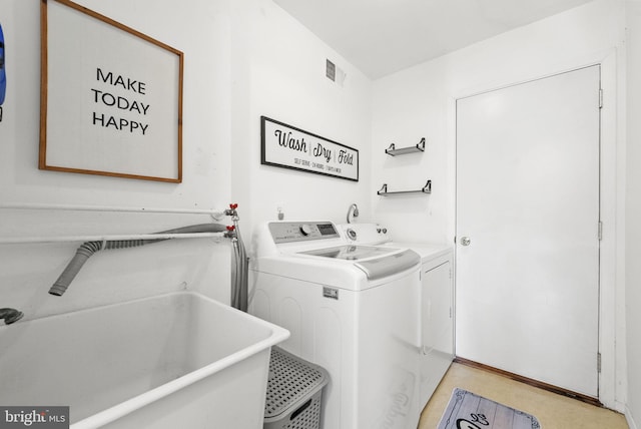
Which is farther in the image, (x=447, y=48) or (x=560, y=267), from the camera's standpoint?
(x=447, y=48)

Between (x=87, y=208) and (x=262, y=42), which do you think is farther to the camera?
(x=262, y=42)

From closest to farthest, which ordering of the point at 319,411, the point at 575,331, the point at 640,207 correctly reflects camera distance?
1. the point at 319,411
2. the point at 640,207
3. the point at 575,331

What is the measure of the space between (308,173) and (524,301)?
1853 mm

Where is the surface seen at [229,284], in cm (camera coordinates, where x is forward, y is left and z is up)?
(135, 47, -36)

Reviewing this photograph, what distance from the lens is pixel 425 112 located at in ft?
7.82

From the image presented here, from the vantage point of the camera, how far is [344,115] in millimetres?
2367

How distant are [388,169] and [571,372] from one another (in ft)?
6.60

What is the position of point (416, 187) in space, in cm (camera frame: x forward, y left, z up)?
(242, -89, 25)

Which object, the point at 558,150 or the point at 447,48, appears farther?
the point at 447,48

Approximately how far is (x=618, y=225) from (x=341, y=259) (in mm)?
1791

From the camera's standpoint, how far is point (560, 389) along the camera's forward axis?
1778 mm

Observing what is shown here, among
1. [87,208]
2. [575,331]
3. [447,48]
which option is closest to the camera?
[87,208]

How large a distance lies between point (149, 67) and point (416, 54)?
2.13 metres

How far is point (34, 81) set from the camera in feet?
2.72

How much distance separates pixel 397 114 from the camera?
256 centimetres

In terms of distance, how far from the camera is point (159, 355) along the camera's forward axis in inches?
41.3

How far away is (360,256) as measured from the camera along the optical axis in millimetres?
1297

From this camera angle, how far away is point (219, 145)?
1319 millimetres

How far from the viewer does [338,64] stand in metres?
2.29

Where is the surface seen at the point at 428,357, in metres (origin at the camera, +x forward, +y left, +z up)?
(1.62, -0.67, -0.89)

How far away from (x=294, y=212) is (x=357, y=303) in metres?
1.02

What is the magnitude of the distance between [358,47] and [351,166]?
1.00m
